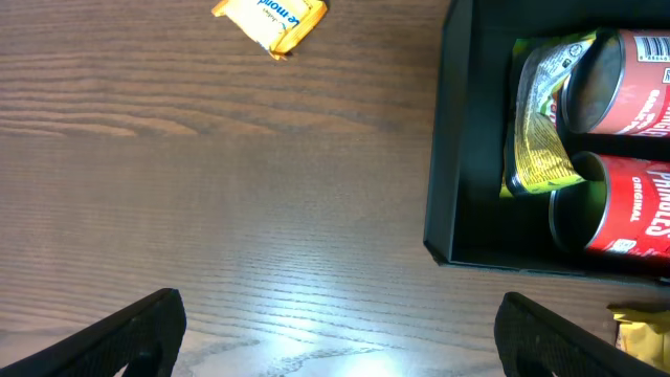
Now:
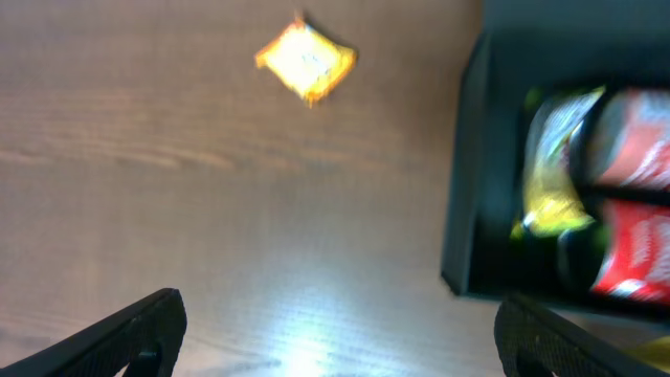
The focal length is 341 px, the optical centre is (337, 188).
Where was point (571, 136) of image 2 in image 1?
[560, 89]
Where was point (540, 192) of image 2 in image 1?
[527, 151]
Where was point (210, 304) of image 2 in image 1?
[180, 284]
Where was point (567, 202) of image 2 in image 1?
[555, 161]
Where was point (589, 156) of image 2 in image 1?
[581, 108]
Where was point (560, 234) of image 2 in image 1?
[552, 191]
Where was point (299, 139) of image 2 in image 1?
[268, 102]
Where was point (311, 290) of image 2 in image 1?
[287, 265]
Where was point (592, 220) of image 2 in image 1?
[580, 179]
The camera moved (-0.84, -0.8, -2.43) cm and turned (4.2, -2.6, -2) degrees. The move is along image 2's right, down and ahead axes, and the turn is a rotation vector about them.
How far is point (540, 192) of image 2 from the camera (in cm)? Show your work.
Same point in image 1: (527, 151)
Lens distortion: small
Corrected for the turn = (527, 151) rotated by (-4.2, 2.6, 2) degrees = (548, 183)
Shift in y = 183 − 192 = -9 px, too small to triangulate
Depth by eye ≈ 25.0 cm
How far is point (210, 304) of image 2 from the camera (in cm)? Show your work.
Same point in image 1: (180, 284)
Lens distortion: small
Corrected for the turn = (180, 284) rotated by (-4.2, 2.6, 2) degrees = (191, 304)
Shift in x = 191 − 210 = -19 px
Pixels from centre = 191 − 337 = -146 px
Depth = (focal length × move right − pixels from centre × move ahead) ÷ shift = (341 × (-0.84) − (-146) × (-2.43)) ÷ (-19) = (-286.44 − 354.78) ÷ (-19) = -641.22 ÷ (-19) = 33.7 cm
